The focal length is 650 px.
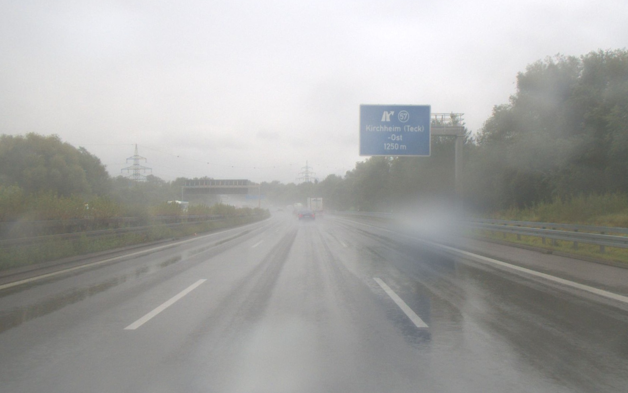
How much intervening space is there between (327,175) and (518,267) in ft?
110

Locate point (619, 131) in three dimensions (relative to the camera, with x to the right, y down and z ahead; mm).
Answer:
(18210, -3700, 38431)

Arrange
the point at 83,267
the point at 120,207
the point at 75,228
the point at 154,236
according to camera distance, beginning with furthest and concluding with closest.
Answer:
the point at 154,236 > the point at 120,207 > the point at 75,228 > the point at 83,267

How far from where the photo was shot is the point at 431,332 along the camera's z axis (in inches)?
1954

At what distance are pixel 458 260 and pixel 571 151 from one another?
11991 millimetres

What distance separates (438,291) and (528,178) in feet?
46.6

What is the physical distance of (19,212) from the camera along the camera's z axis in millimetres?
17952

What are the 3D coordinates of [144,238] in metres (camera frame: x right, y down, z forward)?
(-7.42, 1.73, 28.52)

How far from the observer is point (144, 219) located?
29.9m

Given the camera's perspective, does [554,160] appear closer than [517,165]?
Yes

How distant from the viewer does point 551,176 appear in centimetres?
5183

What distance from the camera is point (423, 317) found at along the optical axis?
49645 millimetres

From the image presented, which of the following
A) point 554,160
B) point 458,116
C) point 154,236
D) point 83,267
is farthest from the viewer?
point 554,160

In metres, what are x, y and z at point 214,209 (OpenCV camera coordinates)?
(-8.88, 1.14, 58.20)

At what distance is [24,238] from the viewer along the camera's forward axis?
17361mm

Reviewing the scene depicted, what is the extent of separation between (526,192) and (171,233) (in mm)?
38468

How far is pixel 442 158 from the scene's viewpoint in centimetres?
4959

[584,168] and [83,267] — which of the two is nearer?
[83,267]

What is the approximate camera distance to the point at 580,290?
12364mm

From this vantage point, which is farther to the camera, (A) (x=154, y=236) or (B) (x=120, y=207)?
(A) (x=154, y=236)

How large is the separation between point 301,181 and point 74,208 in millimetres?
29535

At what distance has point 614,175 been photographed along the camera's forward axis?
49377mm

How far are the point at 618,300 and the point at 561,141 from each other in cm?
4300
